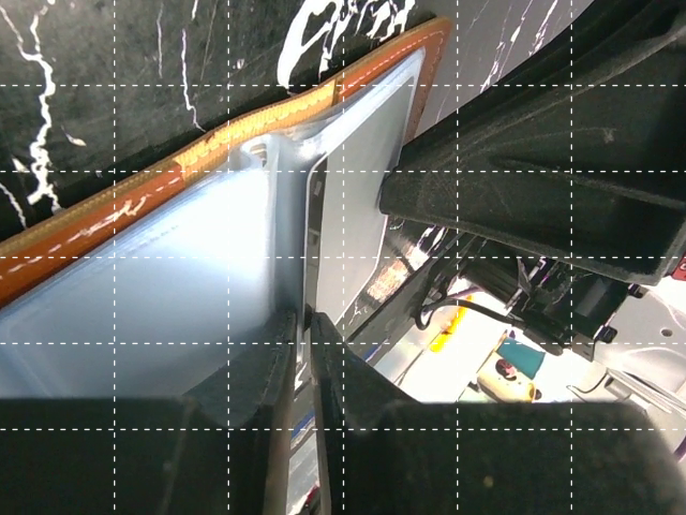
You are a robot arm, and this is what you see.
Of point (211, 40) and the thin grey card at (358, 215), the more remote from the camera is the thin grey card at (358, 215).
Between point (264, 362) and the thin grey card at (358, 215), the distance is 0.08 meters.
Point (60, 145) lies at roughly 0.06 meters from the camera.
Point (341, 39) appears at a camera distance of 0.11 meters.
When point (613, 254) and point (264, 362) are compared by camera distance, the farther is point (613, 254).
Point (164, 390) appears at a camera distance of 0.13 meters.
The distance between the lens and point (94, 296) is 0.09 meters.
